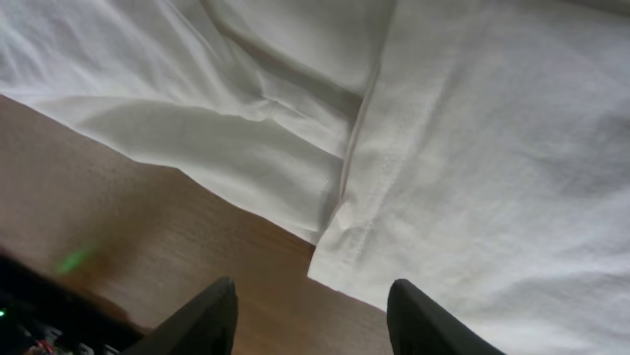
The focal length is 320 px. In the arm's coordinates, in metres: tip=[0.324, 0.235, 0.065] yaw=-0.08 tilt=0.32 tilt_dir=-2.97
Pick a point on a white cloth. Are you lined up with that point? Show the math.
White cloth: at (482, 213)
Going straight down, the gripper lands at: (358, 178)
Error right in the image ~ 0.058 m
Error up in the image ~ -0.008 m
Image right, in the arm's axes = (cos(yaw), sin(yaw)) = (cos(-0.08), sin(-0.08)) = (0.997, -0.080)
Image up, in the arm's axes = (-sin(yaw), cos(yaw)) = (0.080, 0.997)
Move = error right * image right + error up * image up = 0.058 * (0.997, -0.080) + (-0.008) * (0.080, 0.997) = (0.057, -0.013) m
New position = tip + move = (0.324, 0.235) + (0.057, -0.013) = (0.381, 0.222) m
Length of the move = sqrt(0.057**2 + (-0.013)**2) = 0.058 m
Lined up (within 0.02 m)? 0.058 >= 0.02, so no
